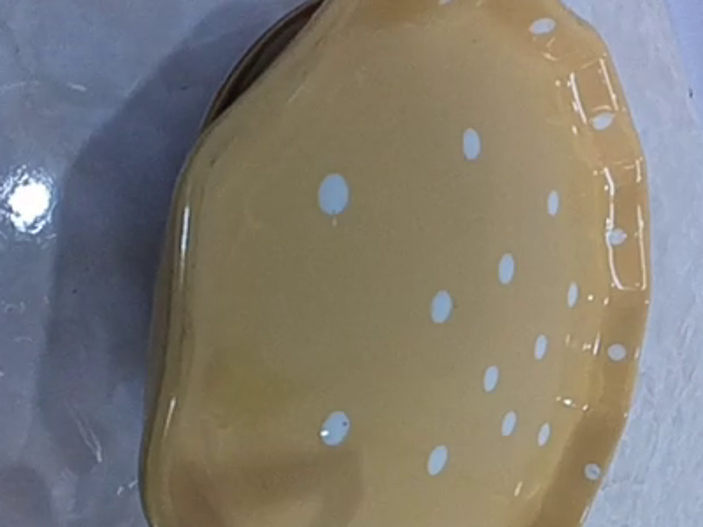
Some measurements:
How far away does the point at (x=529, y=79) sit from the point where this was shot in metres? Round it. ~0.16 metres.
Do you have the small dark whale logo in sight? No.
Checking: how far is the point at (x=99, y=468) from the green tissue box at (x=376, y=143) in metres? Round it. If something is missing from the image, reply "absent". absent
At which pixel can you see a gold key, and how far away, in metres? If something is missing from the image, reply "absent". absent
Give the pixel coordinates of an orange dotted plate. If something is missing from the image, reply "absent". (x=399, y=313)
